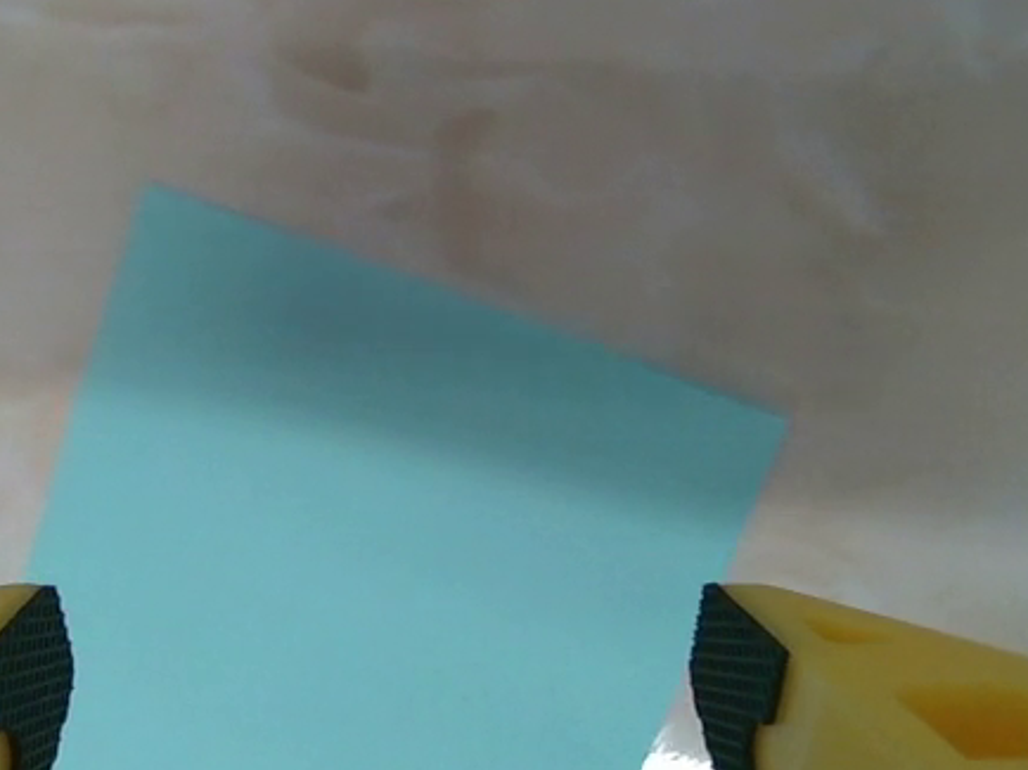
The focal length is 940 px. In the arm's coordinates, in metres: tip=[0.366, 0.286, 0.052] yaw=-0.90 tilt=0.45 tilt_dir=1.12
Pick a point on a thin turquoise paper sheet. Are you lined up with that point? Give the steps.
Thin turquoise paper sheet: at (384, 539)
Where the gripper would land: (438, 511)
Error right in the picture ~ -0.007 m
Error up in the picture ~ -0.004 m
Picture right, in the arm's axes = (cos(yaw), sin(yaw)) = (cos(-0.90), sin(-0.90)) = (0.622, -0.783)
Picture up, in the arm's axes = (-sin(yaw), cos(yaw)) = (0.783, 0.622)
Move = error right * picture right + error up * picture up = -0.007 * (0.622, -0.783) + (-0.004) * (0.783, 0.622) = (-0.007, 0.003) m
Goal = tip + move = (0.366, 0.286) + (-0.007, 0.003) = (0.359, 0.289) m
Length of the move = sqrt((-0.007)**2 + 0.003**2) = 0.008 m
Lined up (within 0.02 m)? 0.008 < 0.02, so yes
